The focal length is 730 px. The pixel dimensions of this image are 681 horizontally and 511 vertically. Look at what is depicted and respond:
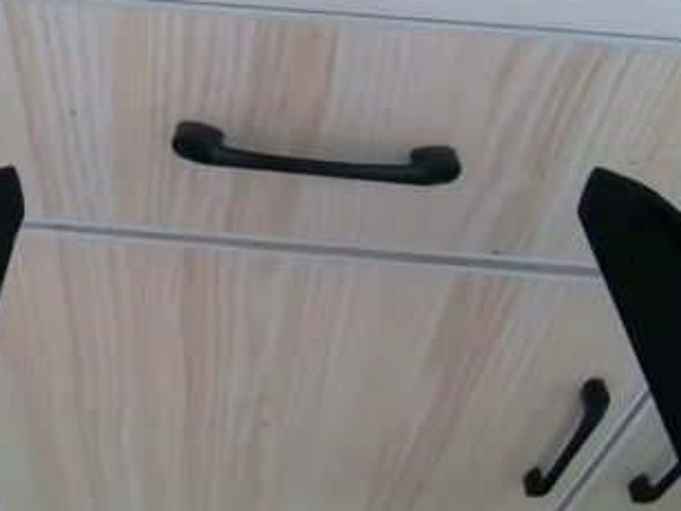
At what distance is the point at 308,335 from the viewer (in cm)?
40.7

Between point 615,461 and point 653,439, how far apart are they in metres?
0.030

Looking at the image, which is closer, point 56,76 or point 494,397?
point 56,76

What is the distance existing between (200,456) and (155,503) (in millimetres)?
83

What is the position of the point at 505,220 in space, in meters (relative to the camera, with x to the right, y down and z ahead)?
(0.075, -0.016, 0.347)

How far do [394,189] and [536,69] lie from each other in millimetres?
78

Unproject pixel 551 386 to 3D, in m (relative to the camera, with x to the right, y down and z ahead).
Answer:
(0.120, 0.075, 0.441)

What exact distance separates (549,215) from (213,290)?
16.9 cm

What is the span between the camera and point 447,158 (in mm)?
308

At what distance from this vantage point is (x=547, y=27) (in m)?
0.276

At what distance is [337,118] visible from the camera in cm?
30.4

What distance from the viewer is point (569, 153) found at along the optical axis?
320 millimetres

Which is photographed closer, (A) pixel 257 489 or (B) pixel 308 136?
(B) pixel 308 136

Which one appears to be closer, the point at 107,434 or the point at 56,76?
the point at 56,76

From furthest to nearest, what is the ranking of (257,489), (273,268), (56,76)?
(257,489) → (273,268) → (56,76)

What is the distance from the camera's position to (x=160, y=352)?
1.374 feet

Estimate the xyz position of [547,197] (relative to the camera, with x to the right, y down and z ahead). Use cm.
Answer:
(9.2, -2.6, 33.9)

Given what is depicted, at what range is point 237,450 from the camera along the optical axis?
0.494 metres

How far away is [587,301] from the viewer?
15.35 inches

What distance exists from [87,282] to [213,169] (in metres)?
0.108

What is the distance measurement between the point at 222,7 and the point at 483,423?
0.311 meters

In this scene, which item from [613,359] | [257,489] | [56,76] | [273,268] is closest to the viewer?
[56,76]

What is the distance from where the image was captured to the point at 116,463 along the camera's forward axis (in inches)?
20.02
